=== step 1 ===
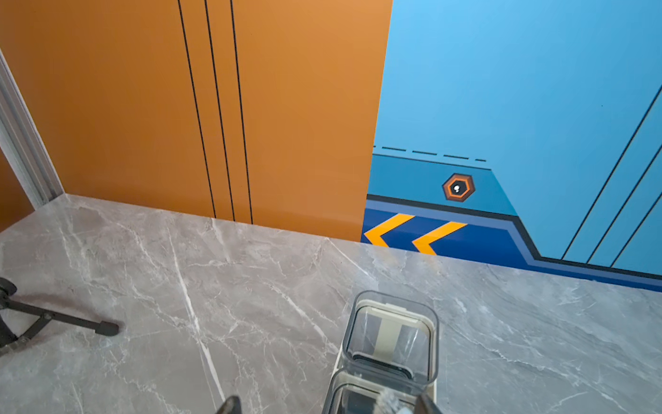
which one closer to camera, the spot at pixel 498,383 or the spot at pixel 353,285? Should be the spot at pixel 498,383.
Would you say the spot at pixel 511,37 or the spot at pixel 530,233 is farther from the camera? The spot at pixel 530,233 is farther.
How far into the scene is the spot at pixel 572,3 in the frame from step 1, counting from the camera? I'd say 14.3 in.
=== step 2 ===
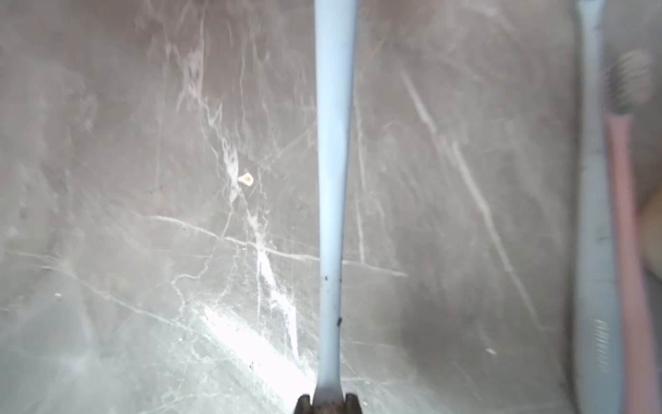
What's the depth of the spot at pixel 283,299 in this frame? 6.1 in from the camera.
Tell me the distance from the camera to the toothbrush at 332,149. Around 3.9 in.
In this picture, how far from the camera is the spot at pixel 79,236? 7.1 in from the camera.
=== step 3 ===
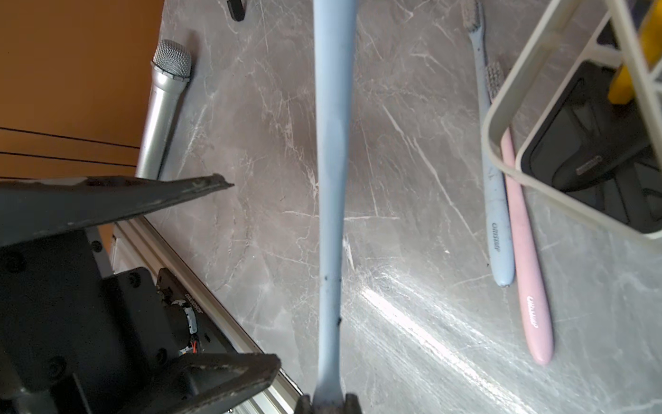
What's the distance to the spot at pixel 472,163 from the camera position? Around 9.2 in.
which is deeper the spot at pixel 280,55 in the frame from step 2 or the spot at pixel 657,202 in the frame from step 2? It would be the spot at pixel 280,55 in the frame from step 2.
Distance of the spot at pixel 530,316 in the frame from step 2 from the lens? 5.3 in.
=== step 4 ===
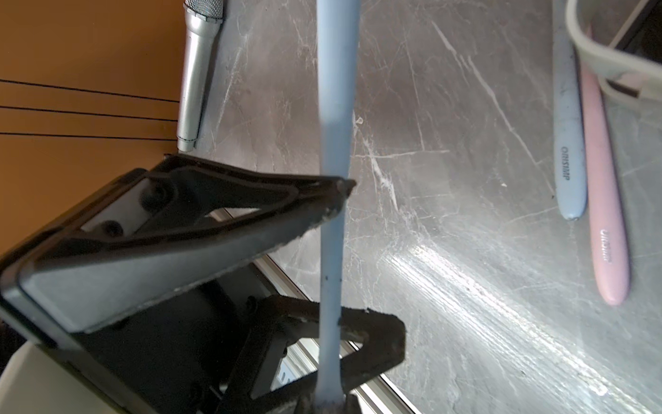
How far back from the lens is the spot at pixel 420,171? Close to 10.4 in.
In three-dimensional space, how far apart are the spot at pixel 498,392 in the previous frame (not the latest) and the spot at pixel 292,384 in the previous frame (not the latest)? Straight line: 8.3 in.
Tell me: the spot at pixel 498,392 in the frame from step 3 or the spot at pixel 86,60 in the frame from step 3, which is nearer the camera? I'd say the spot at pixel 498,392 in the frame from step 3.
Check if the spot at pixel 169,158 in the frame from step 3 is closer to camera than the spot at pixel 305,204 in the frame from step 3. Nope
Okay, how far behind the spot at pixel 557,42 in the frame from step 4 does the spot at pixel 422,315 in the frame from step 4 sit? My estimate is 3.1 in.
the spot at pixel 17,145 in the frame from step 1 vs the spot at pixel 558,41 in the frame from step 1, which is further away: The spot at pixel 17,145 in the frame from step 1 is the farther one.
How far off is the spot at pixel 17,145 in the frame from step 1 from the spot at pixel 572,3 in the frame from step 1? About 33.1 in apart.
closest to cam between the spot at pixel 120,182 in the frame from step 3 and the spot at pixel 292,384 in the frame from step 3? The closer one is the spot at pixel 120,182 in the frame from step 3.
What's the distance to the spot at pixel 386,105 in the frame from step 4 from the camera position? Maybe 11.0 in.
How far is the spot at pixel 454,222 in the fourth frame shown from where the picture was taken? 9.7 in, roughly.
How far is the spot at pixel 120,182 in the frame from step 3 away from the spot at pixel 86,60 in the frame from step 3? ~20.4 in
